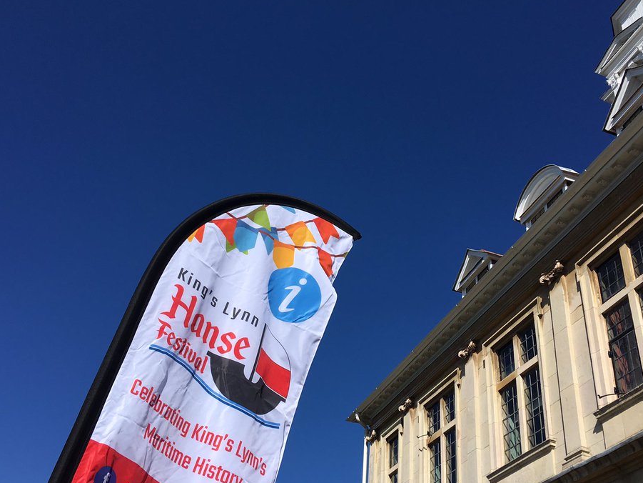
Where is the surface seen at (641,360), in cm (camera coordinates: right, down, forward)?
(635, 236, 1238)

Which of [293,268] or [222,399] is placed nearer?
[222,399]

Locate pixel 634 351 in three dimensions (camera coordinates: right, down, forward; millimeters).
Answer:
(6451, 2257, 12869)

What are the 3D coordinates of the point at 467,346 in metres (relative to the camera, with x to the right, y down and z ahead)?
(4.45, 3.20, 19.13)

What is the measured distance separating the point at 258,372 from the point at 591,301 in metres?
11.6

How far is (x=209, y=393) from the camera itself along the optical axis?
451 cm

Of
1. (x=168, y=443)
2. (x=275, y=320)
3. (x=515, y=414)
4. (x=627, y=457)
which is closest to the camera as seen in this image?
(x=168, y=443)

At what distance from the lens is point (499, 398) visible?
17114mm

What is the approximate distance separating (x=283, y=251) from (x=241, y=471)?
6.08ft

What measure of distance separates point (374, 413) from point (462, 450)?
7.17 m

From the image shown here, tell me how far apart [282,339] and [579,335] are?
11.3 m

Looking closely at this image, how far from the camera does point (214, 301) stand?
4.89 meters

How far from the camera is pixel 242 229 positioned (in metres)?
5.32

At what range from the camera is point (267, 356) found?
4873 mm

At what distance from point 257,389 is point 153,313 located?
0.95 m

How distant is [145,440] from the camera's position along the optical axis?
4090 millimetres

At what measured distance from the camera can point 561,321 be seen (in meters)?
15.1

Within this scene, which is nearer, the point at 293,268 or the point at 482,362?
the point at 293,268

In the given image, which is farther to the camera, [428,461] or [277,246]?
[428,461]

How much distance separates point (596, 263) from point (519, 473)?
5.28 metres

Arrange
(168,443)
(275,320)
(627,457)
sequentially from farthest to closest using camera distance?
1. (627,457)
2. (275,320)
3. (168,443)

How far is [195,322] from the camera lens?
4713 mm

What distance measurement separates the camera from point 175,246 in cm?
479
